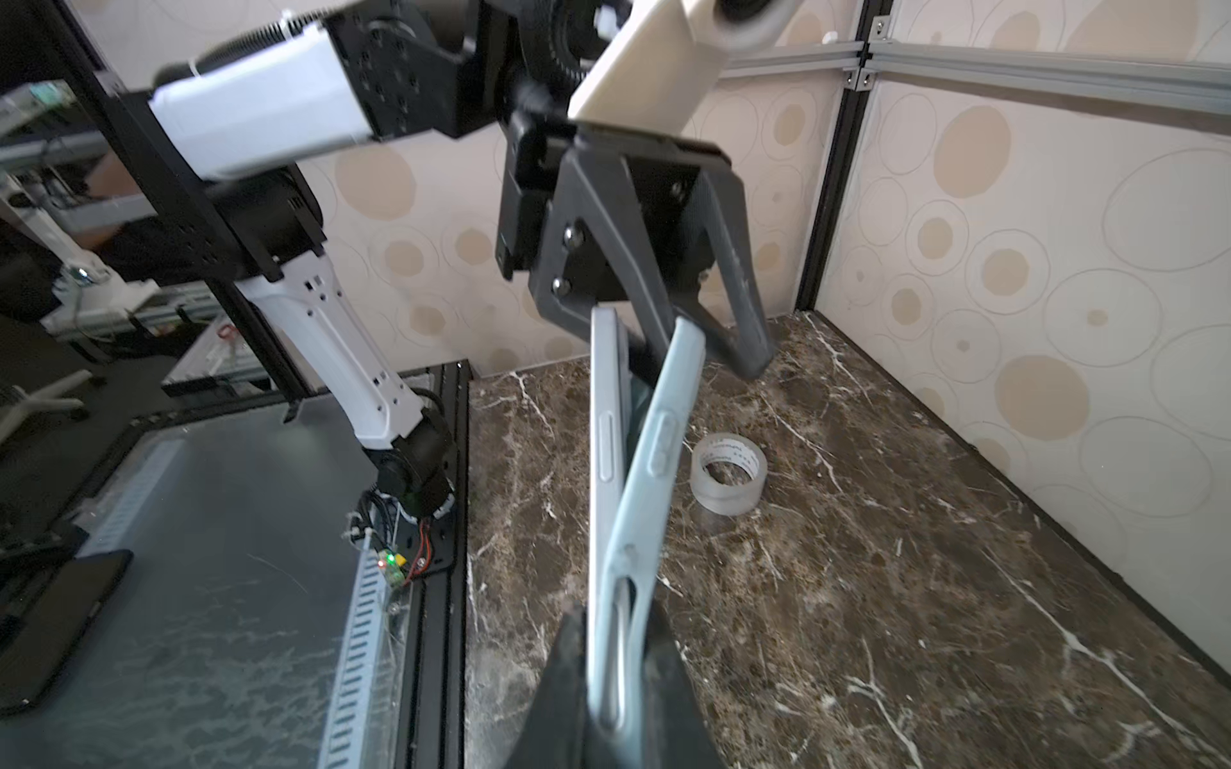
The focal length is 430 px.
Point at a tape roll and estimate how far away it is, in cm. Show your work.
Pixel: (724, 446)
Edges: (725, 514), (732, 434)
Apparent span = sqrt((732 - 725)^2 + (514 - 434)^2) = 80 px
Actual span: about 10.5 cm
Distance from the camera = focal length * actual span / apparent span = 430 * 10.5 / 80 = 56.4 cm
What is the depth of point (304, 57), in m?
0.23
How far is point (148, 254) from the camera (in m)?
0.32
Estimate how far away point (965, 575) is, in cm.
49.0
